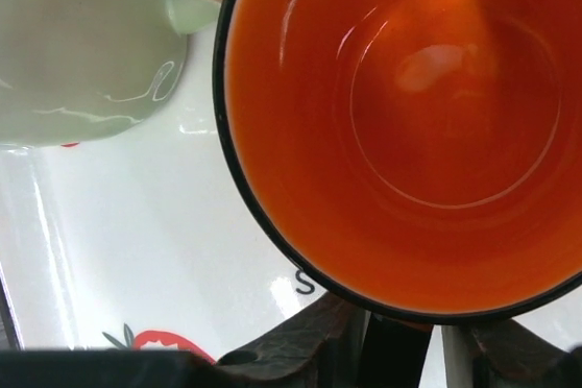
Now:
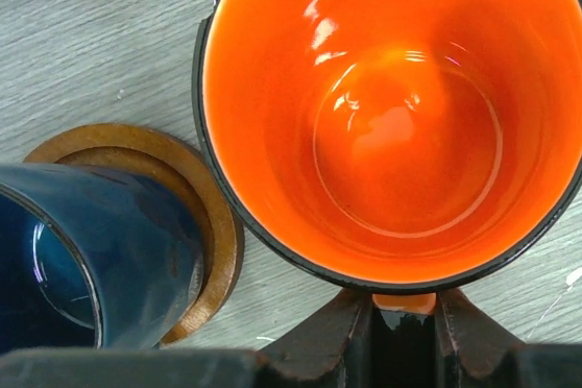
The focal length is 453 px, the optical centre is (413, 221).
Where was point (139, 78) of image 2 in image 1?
out of view
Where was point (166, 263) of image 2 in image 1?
out of view
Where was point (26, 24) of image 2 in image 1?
out of view
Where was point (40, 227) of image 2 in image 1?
out of view
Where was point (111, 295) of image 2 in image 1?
out of view
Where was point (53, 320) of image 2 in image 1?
out of view
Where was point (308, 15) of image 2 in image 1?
out of view
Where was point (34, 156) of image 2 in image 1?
out of view
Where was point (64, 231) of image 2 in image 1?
out of view
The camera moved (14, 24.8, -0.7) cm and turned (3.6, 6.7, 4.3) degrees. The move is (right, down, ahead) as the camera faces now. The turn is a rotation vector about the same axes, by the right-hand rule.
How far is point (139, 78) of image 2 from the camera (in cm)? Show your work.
Match in image 1: out of view, so can't triangulate
Estimated depth ≈ 20.9 cm
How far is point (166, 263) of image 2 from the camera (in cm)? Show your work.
Match in image 1: out of view, so can't triangulate
Estimated depth ≈ 17.1 cm
